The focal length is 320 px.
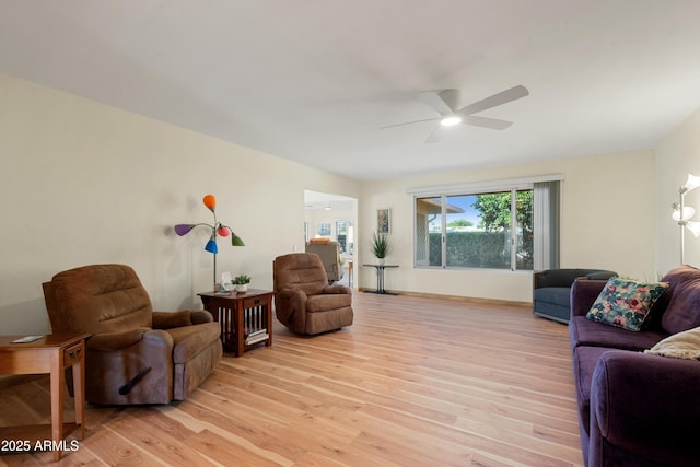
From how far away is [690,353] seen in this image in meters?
1.31

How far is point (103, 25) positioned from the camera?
78.7 inches

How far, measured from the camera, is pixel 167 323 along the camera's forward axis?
2902 mm

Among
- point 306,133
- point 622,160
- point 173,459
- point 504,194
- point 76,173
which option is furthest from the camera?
point 504,194

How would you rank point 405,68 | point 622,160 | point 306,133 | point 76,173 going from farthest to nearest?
point 622,160 → point 306,133 → point 76,173 → point 405,68

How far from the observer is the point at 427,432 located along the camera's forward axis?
197cm

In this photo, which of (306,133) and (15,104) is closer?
(15,104)

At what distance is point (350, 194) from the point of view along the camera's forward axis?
23.2 feet

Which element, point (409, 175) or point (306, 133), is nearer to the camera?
point (306, 133)

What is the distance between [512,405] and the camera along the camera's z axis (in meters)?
2.29

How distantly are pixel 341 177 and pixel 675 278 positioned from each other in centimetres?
526

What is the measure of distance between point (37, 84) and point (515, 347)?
5168 mm

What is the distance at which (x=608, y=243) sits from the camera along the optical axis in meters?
5.04

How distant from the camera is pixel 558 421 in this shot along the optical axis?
2.08 metres

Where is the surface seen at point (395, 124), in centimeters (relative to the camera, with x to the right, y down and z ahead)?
(52, -125, 370)

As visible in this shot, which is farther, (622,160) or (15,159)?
(622,160)

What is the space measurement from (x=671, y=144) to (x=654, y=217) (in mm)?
1217

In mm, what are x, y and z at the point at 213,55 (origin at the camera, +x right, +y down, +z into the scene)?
(-981, -1285, 2326)

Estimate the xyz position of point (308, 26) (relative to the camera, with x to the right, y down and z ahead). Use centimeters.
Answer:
(-26, -129, 202)

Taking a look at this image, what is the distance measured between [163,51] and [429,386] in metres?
3.19

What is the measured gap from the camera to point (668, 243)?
412 centimetres

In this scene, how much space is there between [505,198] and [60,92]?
6.27 metres

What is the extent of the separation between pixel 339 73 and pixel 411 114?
1096 millimetres
